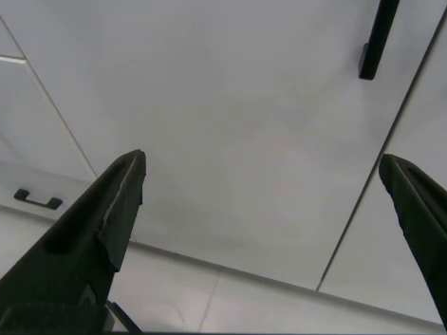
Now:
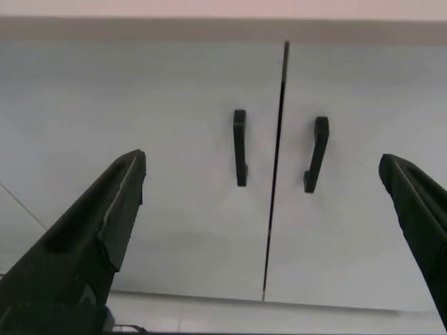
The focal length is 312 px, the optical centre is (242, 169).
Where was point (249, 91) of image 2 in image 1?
out of view
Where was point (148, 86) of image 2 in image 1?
out of view
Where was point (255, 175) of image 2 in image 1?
[385, 70]
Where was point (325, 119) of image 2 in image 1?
out of view
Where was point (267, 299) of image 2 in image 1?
[321, 290]
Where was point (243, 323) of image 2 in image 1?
[283, 314]
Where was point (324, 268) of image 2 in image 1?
hidden
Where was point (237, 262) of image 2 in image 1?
[302, 229]
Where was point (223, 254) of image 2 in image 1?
[287, 214]
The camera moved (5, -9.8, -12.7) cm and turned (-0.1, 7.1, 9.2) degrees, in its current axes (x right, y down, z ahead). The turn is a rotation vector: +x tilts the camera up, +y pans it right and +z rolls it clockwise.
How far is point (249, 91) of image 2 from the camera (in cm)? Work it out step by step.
Match in image 1: out of view, so can't triangulate
Depth by eye ≈ 29.0 cm
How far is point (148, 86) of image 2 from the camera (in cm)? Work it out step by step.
Match in image 1: out of view, so can't triangulate
Depth by eye ≈ 28.9 cm
